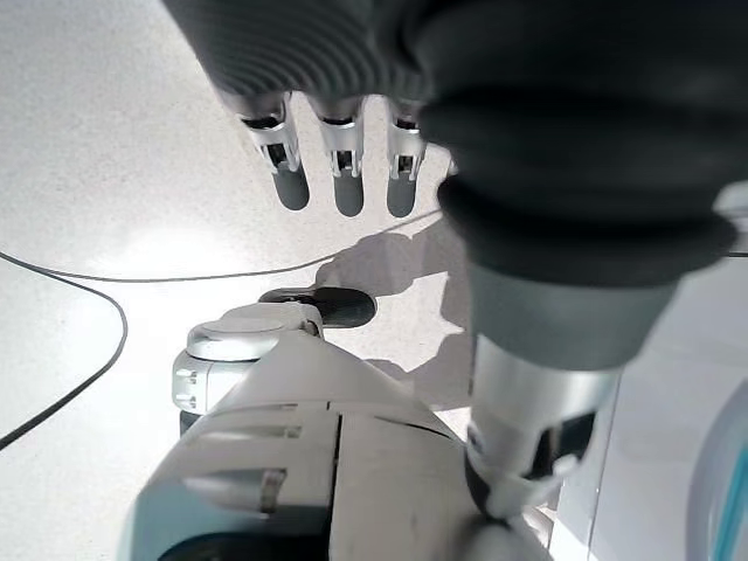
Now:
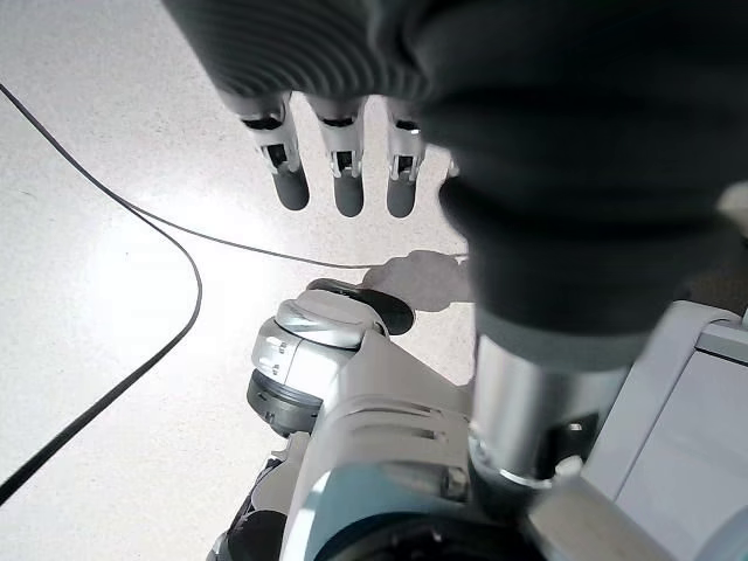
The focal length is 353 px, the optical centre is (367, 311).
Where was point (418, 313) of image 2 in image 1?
[380, 299]
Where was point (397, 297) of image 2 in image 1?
[354, 288]
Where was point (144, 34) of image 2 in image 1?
[17, 97]
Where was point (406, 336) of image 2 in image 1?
[371, 324]
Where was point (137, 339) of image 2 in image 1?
[105, 403]
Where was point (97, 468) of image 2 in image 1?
[105, 540]
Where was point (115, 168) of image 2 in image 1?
[29, 240]
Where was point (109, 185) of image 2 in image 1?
[29, 258]
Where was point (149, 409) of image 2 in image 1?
[138, 469]
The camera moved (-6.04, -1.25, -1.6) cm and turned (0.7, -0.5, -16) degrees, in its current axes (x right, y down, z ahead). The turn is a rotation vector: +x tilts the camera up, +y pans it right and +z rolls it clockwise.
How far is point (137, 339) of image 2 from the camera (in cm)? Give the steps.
Match in image 1: (105, 403)
Lens distortion: small
Corrected for the turn = (105, 403) rotated by (-0.7, 0.5, 16) degrees = (94, 332)
Disparity in x = 94 - 137 = -43 px
Pixels from centre = 94 - 367 = -273 px
Depth = (focal length * move right - pixels from centre * move ahead) / disparity = (353 * (-6.04) - (-273) * (-1.6)) / (-43) = (-2132.12 - 436.8) / (-43) = -2568.92 / (-43) = 59.7 cm
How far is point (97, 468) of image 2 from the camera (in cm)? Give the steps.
Match in image 1: (105, 540)
Lens distortion: small
Corrected for the turn = (105, 540) rotated by (-0.7, 0.5, 16) degrees = (55, 464)
Disparity in x = 55 - 97 = -42 px
Pixels from centre = 55 - 367 = -312 px
Depth = (focal length * move right - pixels from centre * move ahead) / disparity = (353 * (-6.04) - (-312) * (-1.6)) / (-42) = (-2132.12 - 499.2) / (-42) = -2631.32 / (-42) = 62.7 cm
